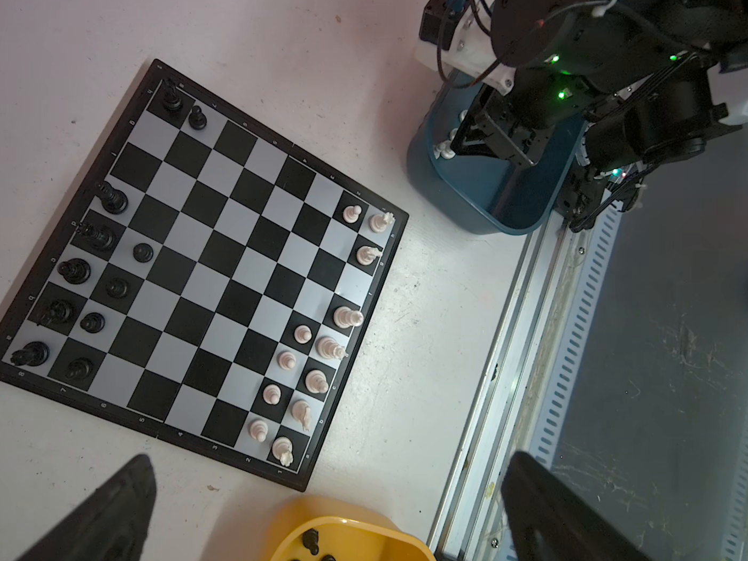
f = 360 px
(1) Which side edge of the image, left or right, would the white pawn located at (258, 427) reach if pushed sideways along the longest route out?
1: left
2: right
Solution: 2
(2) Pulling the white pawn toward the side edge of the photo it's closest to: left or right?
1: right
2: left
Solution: 2
